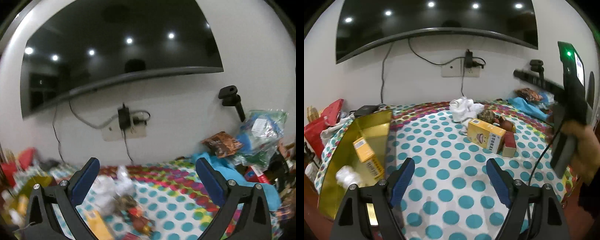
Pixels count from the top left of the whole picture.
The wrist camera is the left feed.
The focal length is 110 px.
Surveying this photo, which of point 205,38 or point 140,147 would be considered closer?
point 205,38

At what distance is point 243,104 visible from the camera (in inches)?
14.13

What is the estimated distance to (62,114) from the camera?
41.4 cm

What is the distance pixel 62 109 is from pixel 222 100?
678 millimetres

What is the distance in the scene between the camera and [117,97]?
386 millimetres

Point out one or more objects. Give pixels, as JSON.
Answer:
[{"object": "yellow box", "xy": [98, 224]}]

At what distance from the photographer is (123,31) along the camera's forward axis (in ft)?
0.794

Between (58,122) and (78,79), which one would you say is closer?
(78,79)

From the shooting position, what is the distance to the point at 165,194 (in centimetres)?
25.8

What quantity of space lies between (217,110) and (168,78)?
8.77 inches

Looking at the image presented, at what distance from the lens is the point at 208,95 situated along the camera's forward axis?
1.204ft

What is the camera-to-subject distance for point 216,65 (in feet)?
0.844

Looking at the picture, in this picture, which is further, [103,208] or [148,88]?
[148,88]

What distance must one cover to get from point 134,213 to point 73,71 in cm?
41.3

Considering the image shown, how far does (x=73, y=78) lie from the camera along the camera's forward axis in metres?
0.281

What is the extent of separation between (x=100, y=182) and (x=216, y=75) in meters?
0.528

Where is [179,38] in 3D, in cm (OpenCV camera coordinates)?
(8.9, -24.5, 24.4)

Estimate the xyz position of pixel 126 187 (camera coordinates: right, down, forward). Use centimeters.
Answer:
(-5.1, 15.4, 25.1)
